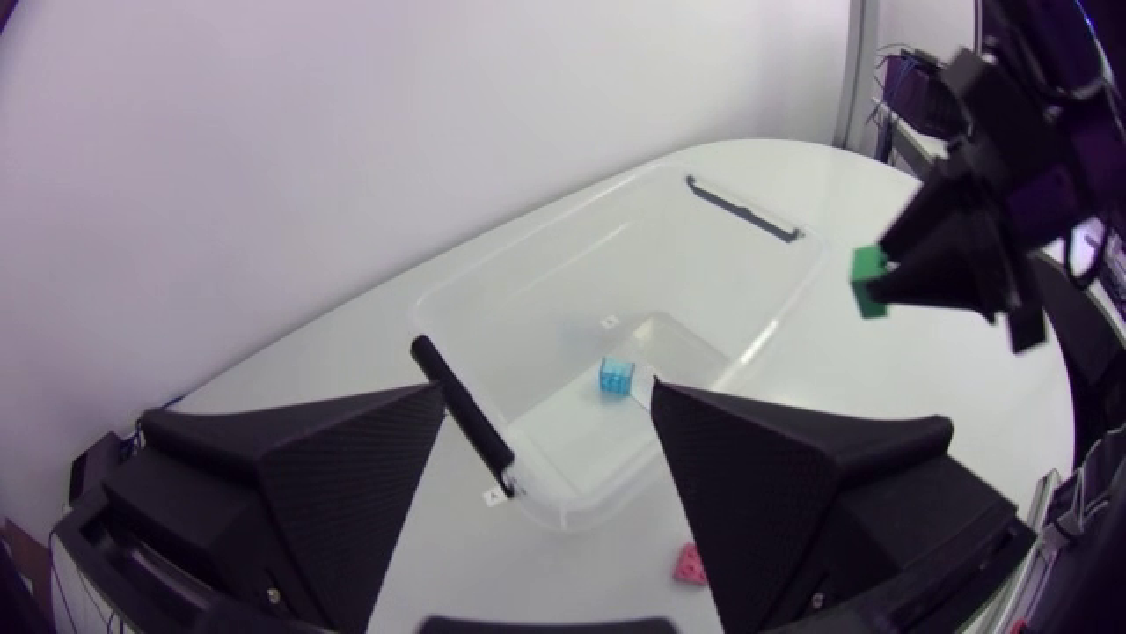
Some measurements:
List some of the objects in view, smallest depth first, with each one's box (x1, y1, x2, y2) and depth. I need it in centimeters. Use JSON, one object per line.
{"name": "pink block", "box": [674, 542, 707, 586], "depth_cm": 24.1}
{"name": "clear plastic bin", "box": [415, 164, 823, 528], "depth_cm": 37.1}
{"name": "light blue cube", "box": [600, 358, 635, 396], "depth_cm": 37.4}

